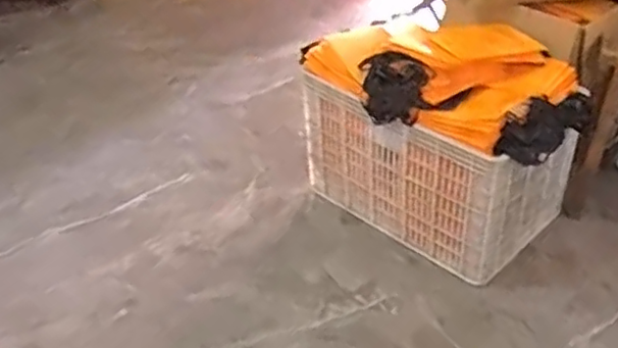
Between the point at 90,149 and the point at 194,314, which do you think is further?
the point at 90,149

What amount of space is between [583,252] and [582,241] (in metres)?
0.039

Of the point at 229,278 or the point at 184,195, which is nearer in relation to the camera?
the point at 229,278

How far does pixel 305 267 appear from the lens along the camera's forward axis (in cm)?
159.8

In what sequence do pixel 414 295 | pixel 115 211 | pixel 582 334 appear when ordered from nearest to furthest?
pixel 582 334, pixel 414 295, pixel 115 211

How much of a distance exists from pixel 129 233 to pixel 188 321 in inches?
13.71

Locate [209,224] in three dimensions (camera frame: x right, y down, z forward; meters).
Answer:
(-0.247, 0.129, 1.768)

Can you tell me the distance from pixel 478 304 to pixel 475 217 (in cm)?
20.7

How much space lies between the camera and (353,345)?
143.4 centimetres

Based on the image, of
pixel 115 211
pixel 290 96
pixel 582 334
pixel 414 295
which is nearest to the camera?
pixel 582 334

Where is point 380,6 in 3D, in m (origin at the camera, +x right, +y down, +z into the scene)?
(0.320, -0.735, 2.867)

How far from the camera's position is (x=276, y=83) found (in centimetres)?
222.6

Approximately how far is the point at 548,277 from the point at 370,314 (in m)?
0.443

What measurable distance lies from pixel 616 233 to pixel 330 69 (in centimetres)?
86.2

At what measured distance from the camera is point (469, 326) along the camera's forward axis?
1.432m

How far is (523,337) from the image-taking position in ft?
4.555

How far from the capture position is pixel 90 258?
5.575 ft

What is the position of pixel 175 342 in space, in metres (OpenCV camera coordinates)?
(-0.275, 0.360, 1.475)

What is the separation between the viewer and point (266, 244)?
166.8 cm

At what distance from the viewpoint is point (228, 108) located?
2.197 m

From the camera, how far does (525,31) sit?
1574 mm

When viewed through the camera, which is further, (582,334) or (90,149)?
(90,149)

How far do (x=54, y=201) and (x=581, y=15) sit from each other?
4.690 feet
